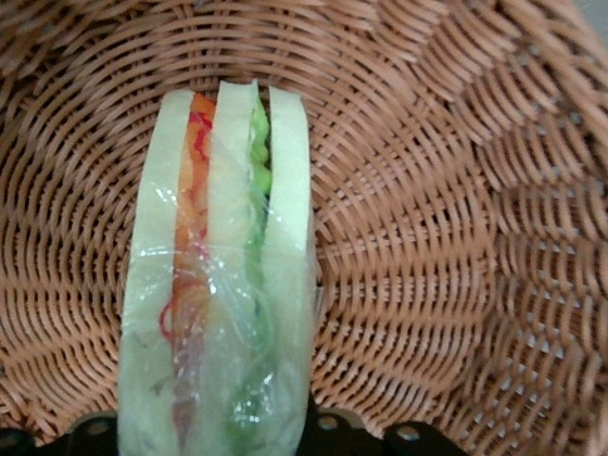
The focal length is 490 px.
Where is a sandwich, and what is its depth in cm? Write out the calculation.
Position in the image: (220, 261)
Opposite edges: (126, 285), (314, 285)
Size in the image = 314 - 126 = 188 px
Physical size ~ 4.9 cm
Distance from the camera = focal length * physical size / size in the image = 490 * 4.9 / 188 = 12.8 cm
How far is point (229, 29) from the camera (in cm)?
17.2
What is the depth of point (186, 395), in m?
0.11
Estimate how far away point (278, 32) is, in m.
0.17
